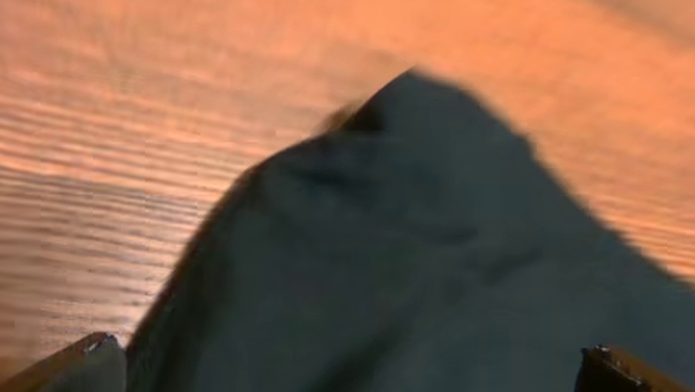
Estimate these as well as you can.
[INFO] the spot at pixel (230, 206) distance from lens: 17.1 centimeters
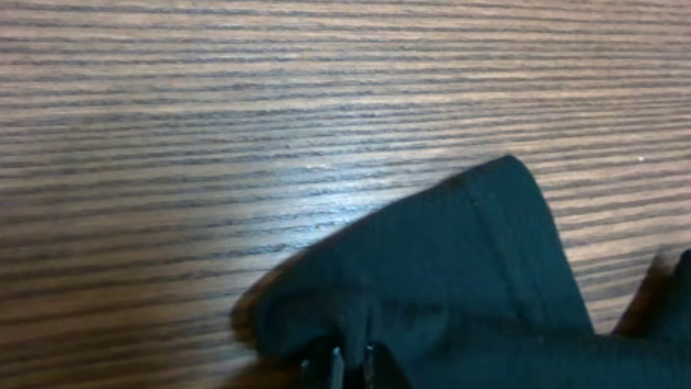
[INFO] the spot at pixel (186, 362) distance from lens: 9.7 centimeters
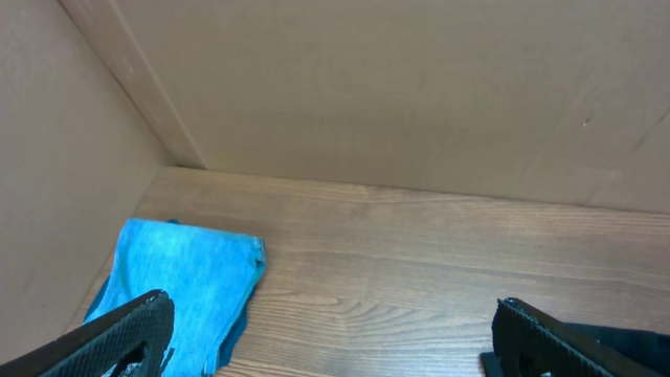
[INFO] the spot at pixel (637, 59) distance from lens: 44.2 centimeters
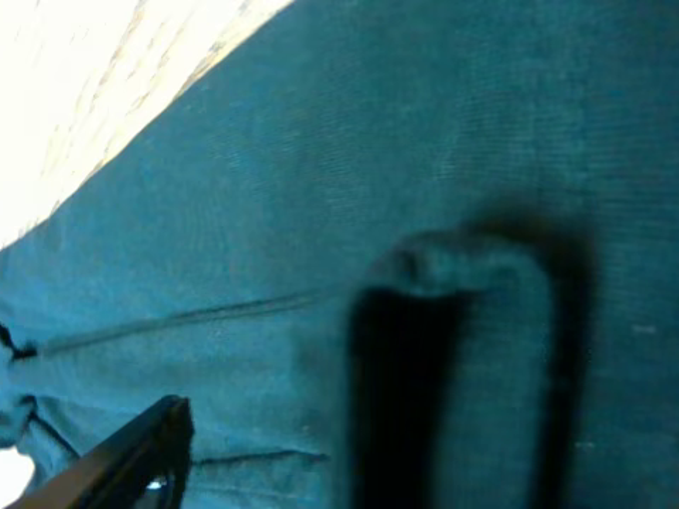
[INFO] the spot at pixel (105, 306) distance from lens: 18.0 centimeters
